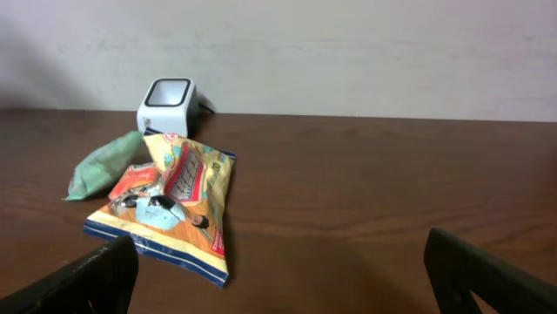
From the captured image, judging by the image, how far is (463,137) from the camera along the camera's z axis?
0.51 meters

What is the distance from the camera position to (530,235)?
30.7 cm

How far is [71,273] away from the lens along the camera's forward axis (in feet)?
0.22

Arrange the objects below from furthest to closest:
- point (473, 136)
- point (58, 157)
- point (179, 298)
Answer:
point (473, 136)
point (58, 157)
point (179, 298)

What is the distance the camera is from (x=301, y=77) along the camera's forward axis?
1.848ft

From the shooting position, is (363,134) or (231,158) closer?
(231,158)

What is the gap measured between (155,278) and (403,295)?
0.759 feet

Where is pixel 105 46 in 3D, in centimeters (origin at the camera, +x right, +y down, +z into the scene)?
(-34.6, -22.2, 57.0)

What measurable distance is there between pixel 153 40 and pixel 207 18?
12.1 centimetres

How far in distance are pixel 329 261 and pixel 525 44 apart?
1.770ft

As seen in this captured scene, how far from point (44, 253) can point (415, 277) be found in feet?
1.25

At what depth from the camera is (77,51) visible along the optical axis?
58.0 centimetres

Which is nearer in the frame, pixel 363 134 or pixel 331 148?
pixel 331 148

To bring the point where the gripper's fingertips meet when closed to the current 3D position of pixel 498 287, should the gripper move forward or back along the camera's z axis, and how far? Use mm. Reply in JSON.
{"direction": "back", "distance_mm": 31}

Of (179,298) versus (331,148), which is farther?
(331,148)

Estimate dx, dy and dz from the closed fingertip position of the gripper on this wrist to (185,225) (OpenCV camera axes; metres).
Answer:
(-0.083, 0.030, 0.167)

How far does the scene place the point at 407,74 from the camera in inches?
21.35

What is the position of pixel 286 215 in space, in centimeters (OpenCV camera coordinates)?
(1.3, 7.2, 34.3)

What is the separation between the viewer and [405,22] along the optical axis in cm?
49.7

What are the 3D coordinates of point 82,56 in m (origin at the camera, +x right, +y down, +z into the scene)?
(-0.405, -0.208, 0.584)

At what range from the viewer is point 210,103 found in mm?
610

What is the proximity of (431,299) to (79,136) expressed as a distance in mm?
607

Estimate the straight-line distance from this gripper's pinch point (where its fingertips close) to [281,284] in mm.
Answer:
189

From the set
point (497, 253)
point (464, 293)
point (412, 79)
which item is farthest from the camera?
point (412, 79)

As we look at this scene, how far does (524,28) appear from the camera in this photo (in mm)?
487

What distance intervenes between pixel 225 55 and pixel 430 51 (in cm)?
38.6

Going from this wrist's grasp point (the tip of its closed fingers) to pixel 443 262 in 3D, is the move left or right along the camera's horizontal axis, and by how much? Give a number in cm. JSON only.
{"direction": "right", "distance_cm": 5.1}
